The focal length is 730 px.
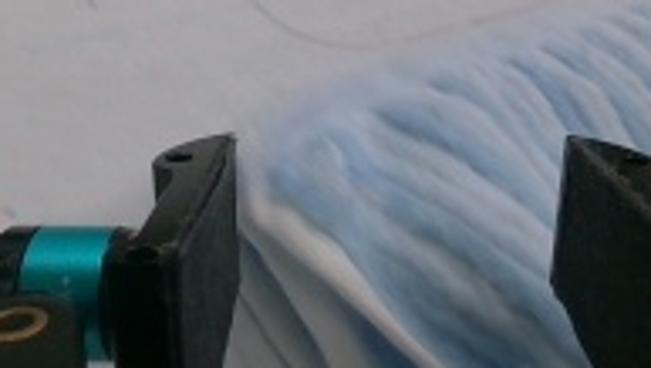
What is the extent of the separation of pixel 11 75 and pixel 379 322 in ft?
0.31

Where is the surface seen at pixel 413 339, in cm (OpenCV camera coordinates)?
(1.6, 2.8, 13.6)

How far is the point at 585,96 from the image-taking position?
0.22 meters

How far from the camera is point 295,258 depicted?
14.7 cm

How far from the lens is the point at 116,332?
0.240 ft

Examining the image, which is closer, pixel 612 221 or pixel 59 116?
pixel 612 221

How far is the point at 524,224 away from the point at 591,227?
0.07 meters

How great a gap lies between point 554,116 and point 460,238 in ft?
0.21

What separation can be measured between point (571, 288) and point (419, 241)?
57 millimetres

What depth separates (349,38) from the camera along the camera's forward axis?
8.04 inches

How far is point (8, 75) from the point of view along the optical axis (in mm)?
159

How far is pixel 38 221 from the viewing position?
0.14m

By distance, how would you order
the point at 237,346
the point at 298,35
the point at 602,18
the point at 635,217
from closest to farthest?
the point at 635,217
the point at 237,346
the point at 298,35
the point at 602,18

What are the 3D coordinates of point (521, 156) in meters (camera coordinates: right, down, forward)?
(0.050, -0.007, 0.187)

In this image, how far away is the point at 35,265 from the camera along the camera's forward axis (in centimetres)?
7.7

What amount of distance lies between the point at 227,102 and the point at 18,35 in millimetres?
50

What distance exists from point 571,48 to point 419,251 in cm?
11.0

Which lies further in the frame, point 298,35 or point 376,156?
point 298,35

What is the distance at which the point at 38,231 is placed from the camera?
8.0cm

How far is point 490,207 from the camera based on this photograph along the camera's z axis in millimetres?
172

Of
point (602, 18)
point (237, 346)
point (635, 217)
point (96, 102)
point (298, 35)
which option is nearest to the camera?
point (635, 217)

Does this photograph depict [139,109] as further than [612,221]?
Yes

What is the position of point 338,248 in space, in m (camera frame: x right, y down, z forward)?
(0.003, 0.013, 0.149)
